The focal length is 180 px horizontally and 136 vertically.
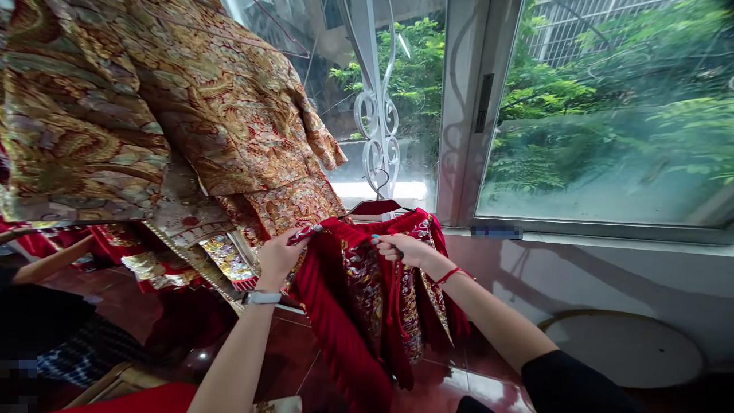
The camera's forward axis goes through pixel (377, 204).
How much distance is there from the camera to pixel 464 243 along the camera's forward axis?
2.577 feet

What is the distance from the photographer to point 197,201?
43.0 centimetres

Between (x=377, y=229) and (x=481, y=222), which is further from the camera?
(x=481, y=222)

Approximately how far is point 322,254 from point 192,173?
1.208ft

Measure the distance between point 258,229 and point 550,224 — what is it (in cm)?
102.6

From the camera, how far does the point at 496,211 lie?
74.9 cm

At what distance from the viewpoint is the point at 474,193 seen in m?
0.711

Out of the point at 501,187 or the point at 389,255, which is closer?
the point at 389,255

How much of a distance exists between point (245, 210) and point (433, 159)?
2.055 feet

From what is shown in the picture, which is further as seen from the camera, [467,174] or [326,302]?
[467,174]

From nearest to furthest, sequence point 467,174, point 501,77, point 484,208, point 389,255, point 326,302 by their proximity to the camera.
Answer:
point 389,255 → point 326,302 → point 501,77 → point 467,174 → point 484,208

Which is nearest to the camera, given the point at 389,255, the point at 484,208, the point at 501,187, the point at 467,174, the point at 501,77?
the point at 389,255

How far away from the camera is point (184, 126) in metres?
0.328

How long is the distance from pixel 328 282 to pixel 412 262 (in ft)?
0.705

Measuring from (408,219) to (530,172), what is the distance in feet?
7.440

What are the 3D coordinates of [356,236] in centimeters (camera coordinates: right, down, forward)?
(-4.1, 8.4, 36.7)

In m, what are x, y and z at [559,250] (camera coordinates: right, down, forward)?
(0.709, 0.238, 0.715)

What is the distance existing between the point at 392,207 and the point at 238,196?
0.363 m

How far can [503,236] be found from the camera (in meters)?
0.747

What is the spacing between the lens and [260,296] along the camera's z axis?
288 mm

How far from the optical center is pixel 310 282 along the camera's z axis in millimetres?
378

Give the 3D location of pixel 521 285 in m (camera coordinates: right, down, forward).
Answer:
(0.696, 0.522, 0.887)

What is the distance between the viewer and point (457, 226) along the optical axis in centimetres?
82.0
